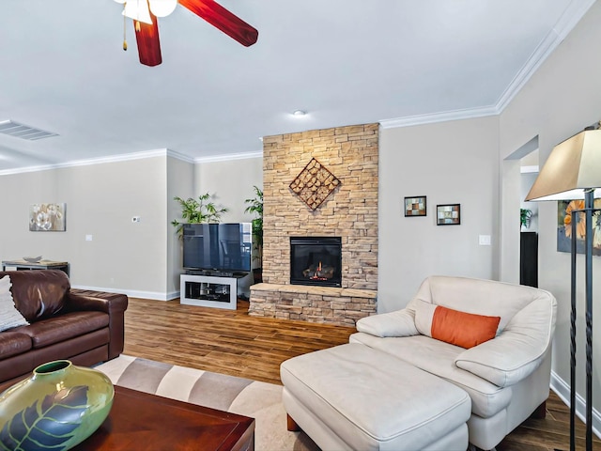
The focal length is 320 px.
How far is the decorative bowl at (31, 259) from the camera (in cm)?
614.8
